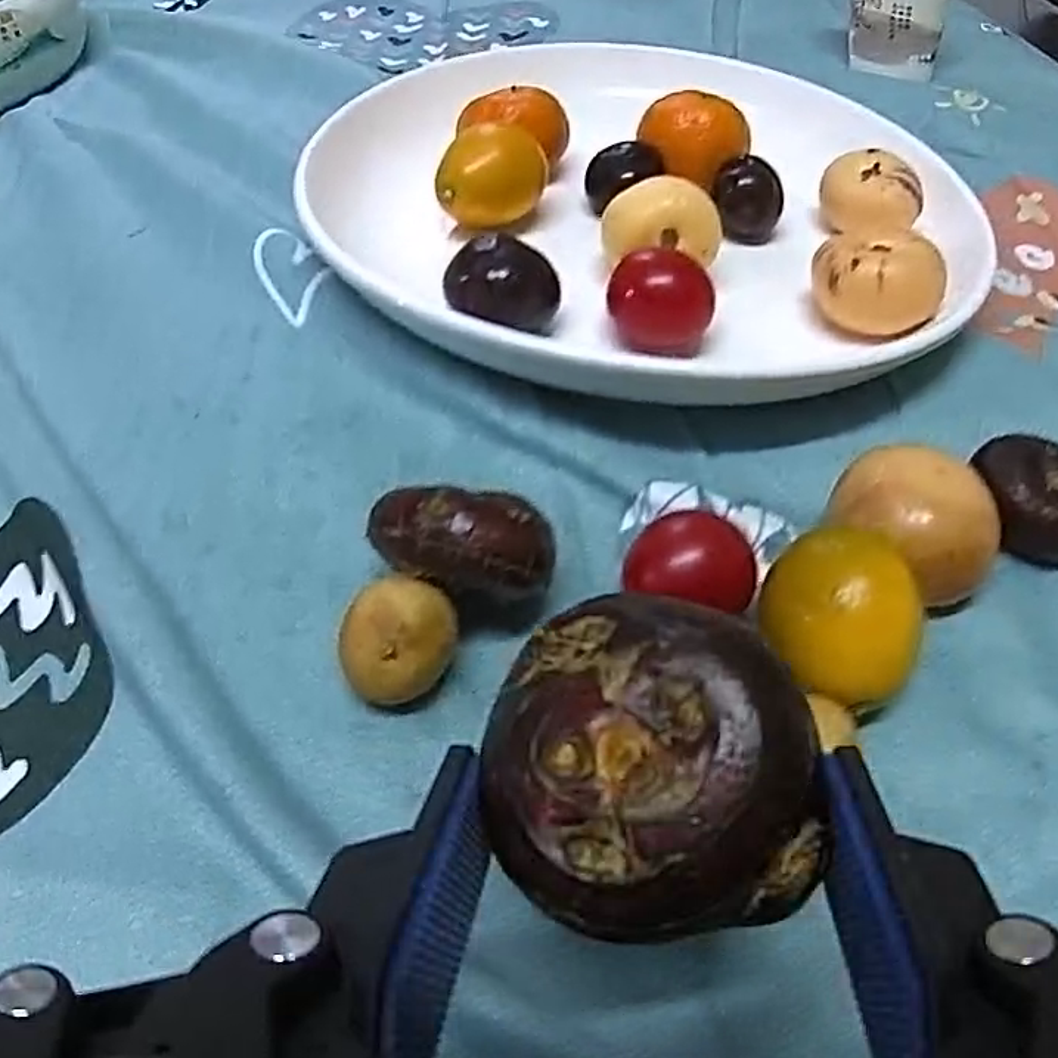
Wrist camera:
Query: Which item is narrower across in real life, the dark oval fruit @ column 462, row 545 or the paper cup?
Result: the dark oval fruit
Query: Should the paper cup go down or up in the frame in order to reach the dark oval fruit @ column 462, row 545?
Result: down
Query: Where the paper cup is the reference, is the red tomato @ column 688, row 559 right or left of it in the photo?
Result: left
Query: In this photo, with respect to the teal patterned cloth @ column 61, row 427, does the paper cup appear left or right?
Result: right
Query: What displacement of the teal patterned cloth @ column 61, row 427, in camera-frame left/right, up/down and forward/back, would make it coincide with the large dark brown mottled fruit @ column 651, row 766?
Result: 18.2 centimetres to the right, 6.1 centimetres down and 13.2 centimetres back
